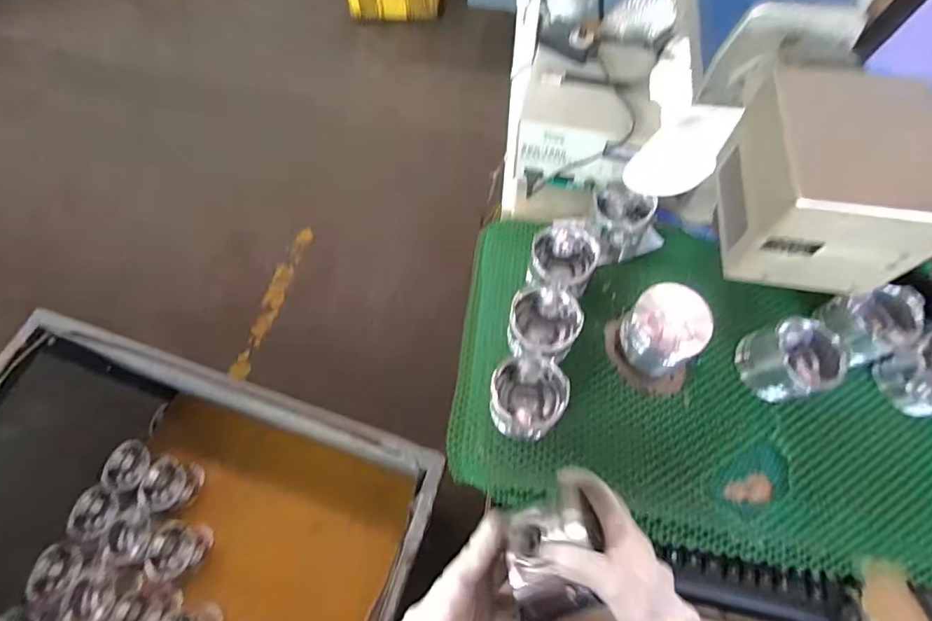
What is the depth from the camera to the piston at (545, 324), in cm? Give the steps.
Opposite edges: (549, 286), (549, 360)
True size parallel to the image plane ≈ 9.8 cm
Size in the image = 360 - 286 = 74 px
Focal length ≈ 470 px
Distance = focal length × true size / size in the image = 470 × 9.8 / 74 = 62.2 cm
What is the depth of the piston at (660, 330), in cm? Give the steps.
Opposite edges: (666, 281), (666, 376)
True size parallel to the image plane ≈ 12.1 cm
Size in the image = 376 - 281 = 95 px
Distance = focal length × true size / size in the image = 470 × 12.1 / 95 = 59.9 cm
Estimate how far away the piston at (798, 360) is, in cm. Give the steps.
Opposite edges: (734, 360), (848, 360)
True size parallel to the image plane ≈ 14.8 cm
Size in the image = 848 - 734 = 114 px
Distance = focal length × true size / size in the image = 470 × 14.8 / 114 = 61.0 cm
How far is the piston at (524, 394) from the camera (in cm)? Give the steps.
Opposite edges: (528, 356), (528, 442)
True size parallel to the image plane ≈ 10.9 cm
Size in the image = 442 - 356 = 86 px
Distance = focal length × true size / size in the image = 470 × 10.9 / 86 = 59.6 cm
